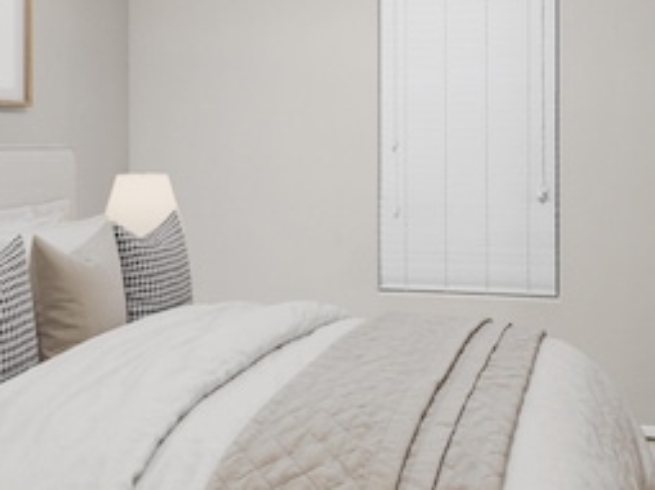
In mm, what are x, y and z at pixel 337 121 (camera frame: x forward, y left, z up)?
(4172, -53, 587)

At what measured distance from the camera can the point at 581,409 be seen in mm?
2275

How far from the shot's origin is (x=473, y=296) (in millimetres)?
4065

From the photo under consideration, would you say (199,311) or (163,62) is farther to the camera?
(163,62)

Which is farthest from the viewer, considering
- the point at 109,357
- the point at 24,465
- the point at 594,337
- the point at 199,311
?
the point at 594,337

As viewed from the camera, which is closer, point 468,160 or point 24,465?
point 24,465

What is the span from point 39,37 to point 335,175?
141 cm

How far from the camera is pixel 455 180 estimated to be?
4033 millimetres

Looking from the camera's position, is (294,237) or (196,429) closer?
(196,429)

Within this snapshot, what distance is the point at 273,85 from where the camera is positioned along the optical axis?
4.26 metres

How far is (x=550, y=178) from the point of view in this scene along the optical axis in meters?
3.87

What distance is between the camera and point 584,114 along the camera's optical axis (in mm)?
3766

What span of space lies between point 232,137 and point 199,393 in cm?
236

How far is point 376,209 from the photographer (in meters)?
4.16

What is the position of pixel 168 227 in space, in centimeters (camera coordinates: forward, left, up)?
(330, 56, 7)

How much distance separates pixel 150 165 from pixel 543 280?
2003 millimetres

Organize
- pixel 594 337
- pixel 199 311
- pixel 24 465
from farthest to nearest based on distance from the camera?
pixel 594 337
pixel 199 311
pixel 24 465

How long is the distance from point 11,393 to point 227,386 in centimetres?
49

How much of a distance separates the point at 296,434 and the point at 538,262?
2293 mm

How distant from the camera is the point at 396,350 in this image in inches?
96.0

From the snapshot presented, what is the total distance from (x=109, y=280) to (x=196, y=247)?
5.69 feet

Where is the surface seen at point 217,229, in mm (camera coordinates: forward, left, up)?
(4441, 526, 87)

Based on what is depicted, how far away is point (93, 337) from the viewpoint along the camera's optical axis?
2634mm
